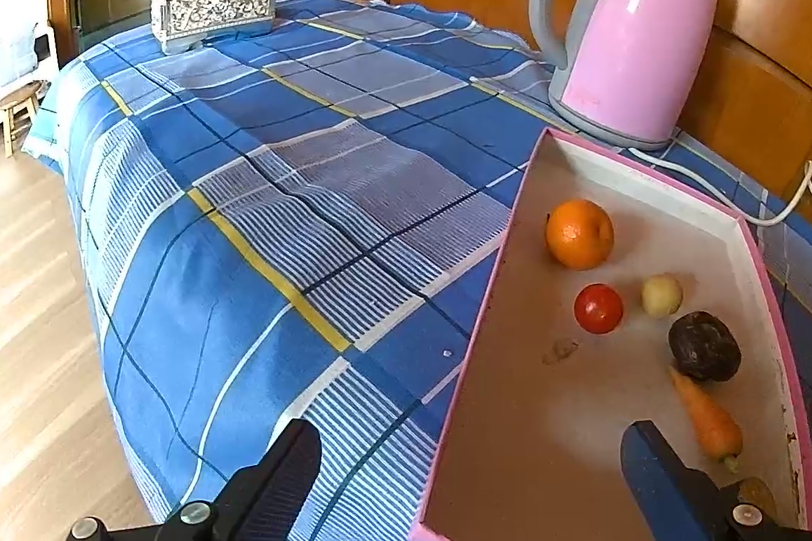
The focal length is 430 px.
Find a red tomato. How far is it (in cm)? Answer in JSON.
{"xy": [599, 307], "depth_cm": 20.7}
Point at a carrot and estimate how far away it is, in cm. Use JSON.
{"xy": [707, 422], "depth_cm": 18.0}
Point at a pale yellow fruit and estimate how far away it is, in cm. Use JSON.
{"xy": [661, 295], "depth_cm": 22.7}
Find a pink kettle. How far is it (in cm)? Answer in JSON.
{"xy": [627, 31], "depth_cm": 31.8}
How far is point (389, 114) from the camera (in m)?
0.34
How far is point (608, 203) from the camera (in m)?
0.31
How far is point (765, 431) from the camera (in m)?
0.20
